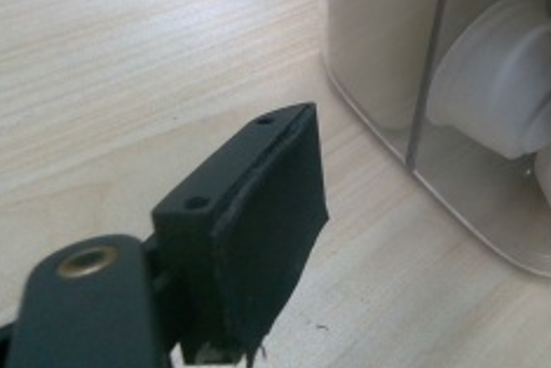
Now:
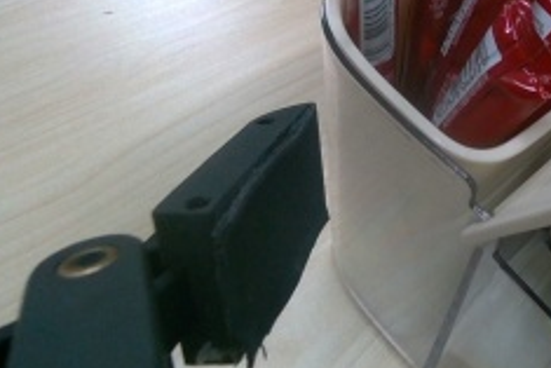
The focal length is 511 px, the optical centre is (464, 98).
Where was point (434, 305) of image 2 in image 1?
[421, 27]
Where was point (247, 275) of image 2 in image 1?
on the gripper
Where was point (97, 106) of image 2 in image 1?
out of view
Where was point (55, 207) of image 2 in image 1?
out of view
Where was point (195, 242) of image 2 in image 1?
on the gripper
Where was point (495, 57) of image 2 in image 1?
out of view
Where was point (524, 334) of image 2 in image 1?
[517, 72]
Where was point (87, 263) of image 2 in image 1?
on the gripper
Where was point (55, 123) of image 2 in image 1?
out of view
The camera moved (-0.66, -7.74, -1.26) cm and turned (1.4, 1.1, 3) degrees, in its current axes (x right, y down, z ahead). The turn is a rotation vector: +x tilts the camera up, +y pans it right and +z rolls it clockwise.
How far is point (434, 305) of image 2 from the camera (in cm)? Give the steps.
In image 1: (421, 27)
Lens distortion: small
Without the rotation = (421, 27) rotated by (-1.4, -1.1, -3) degrees = (408, 42)
Disparity in y = 42 - 305 = -263 px
Pixels from centre = 42 - 98 = -56 px
Depth = (focal length * move down - pixels from centre * move ahead) / disparity = (511 * (-7.74) - (-56) * (-1.26)) / (-263) = (-3955.14 - 70.56) / (-263) = -4025.7 / (-263) = 15.3 cm
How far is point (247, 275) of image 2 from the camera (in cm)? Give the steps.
In image 1: it moves with the camera, so can't triangulate
Depth by eye ~ 6.9 cm
